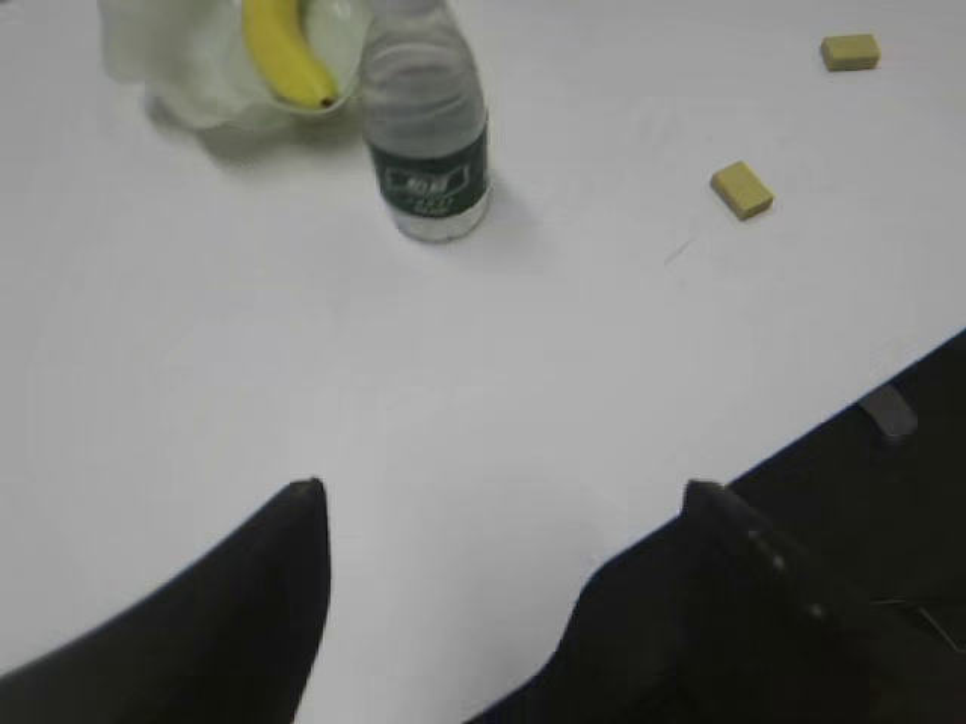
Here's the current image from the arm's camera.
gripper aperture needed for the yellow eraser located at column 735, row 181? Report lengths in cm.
2.4 cm
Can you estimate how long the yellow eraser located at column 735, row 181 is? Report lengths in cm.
3.4 cm
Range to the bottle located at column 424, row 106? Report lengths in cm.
34.2 cm
